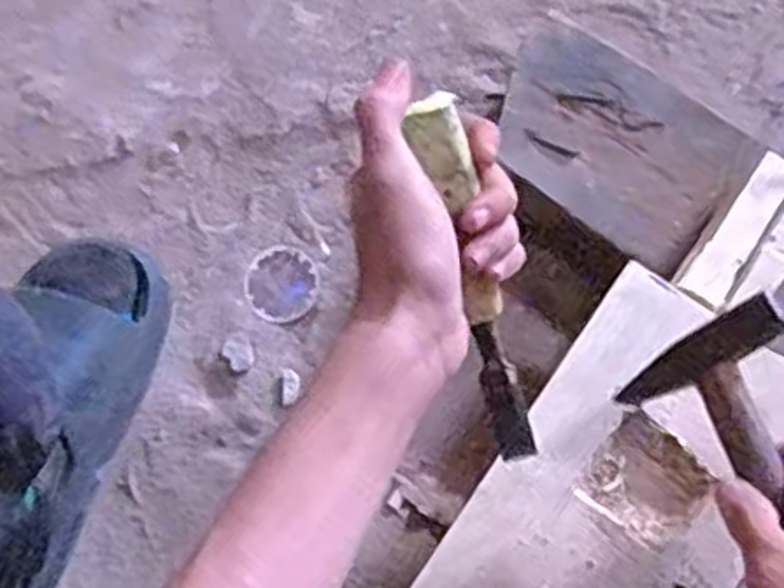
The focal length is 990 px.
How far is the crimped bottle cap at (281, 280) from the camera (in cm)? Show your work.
Edge pixels: (281, 244), (281, 326)
True span ≈ 5.9 cm
Span in pixels = 326 - 244 = 82 px
Distance = focal length · true span / span in pixels = 990 · 5.9 / 82 = 71.2 cm
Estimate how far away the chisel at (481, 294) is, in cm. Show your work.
Edge pixels: (425, 98), (523, 457)
True span ≈ 17.3 cm
Span in pixels = √((523 - 425)² + (457 - 98)²) = 372 px
Distance = focal length · true span / span in pixels = 990 · 17.3 / 372 = 46.0 cm
